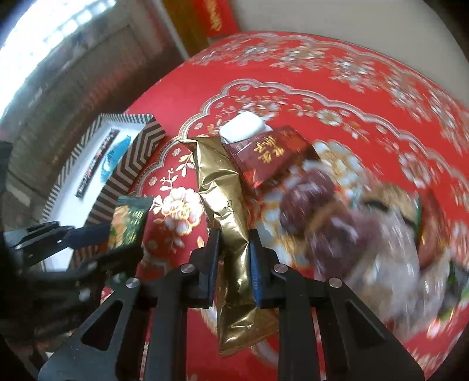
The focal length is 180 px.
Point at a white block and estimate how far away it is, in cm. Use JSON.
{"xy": [246, 126], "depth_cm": 16.8}
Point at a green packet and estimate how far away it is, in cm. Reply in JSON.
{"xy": [129, 222], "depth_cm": 13.8}
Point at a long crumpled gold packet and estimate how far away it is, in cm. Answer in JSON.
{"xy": [220, 182], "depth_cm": 13.2}
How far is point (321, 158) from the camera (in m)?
0.152
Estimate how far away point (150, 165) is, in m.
0.210
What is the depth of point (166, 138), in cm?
22.5
